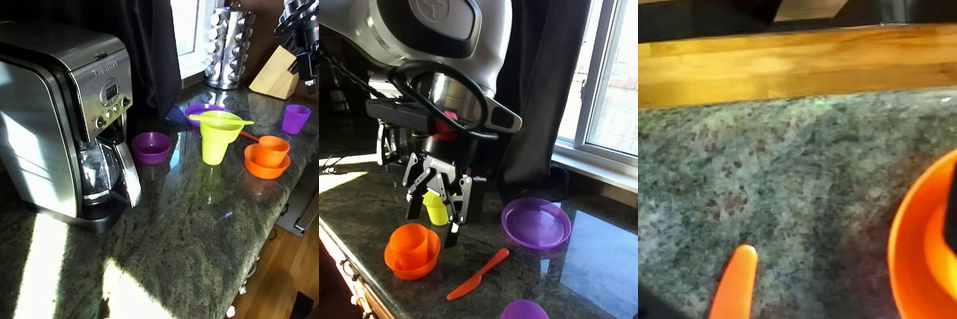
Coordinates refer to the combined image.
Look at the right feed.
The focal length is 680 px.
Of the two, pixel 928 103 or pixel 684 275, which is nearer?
pixel 684 275

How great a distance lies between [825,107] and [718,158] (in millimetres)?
65

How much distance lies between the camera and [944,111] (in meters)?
0.39

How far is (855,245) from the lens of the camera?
0.38m

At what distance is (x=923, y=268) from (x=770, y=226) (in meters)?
0.08

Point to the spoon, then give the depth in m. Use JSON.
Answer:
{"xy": [735, 295], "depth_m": 0.369}

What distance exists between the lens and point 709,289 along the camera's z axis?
1.215ft

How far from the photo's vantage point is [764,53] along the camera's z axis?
1299 millimetres

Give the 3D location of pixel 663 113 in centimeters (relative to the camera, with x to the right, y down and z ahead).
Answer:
(-7.4, -2.6, 37.5)

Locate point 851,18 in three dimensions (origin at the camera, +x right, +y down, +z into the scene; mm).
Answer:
(90, -243, 1204)

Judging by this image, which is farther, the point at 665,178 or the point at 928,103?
the point at 928,103

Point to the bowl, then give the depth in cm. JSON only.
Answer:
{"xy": [911, 248], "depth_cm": 34.9}

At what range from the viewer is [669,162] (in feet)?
1.22

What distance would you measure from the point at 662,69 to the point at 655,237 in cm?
94.6

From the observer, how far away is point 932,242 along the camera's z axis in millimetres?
348

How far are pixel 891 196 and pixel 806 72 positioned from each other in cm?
94.0

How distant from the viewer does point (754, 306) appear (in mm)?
374

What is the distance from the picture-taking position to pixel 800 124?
38.2 centimetres
